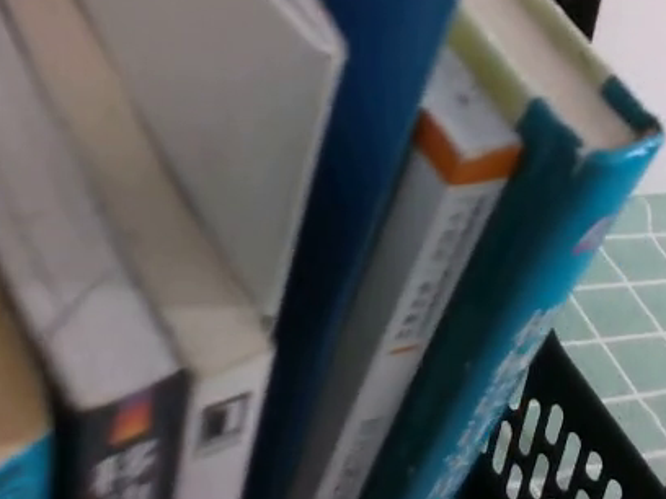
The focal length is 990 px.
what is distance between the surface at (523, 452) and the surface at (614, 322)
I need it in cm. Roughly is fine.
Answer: 17 cm.
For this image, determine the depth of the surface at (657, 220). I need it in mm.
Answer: 715 mm.
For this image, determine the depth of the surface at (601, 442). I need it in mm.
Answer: 418 mm.
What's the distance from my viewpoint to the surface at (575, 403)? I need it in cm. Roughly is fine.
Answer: 43 cm.
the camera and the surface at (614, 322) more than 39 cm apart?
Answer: Yes.
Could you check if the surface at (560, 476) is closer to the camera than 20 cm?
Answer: No.
